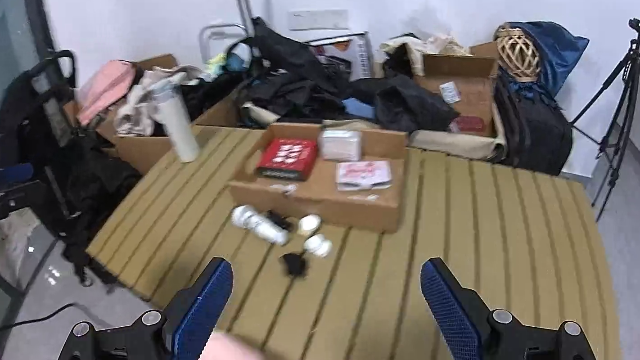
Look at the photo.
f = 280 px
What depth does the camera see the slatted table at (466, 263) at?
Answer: 40.3 cm
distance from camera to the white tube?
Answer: 46.2 cm
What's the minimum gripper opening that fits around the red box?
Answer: 11.7 cm
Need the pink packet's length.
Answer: 11.0 cm
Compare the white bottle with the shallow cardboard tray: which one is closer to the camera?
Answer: the shallow cardboard tray
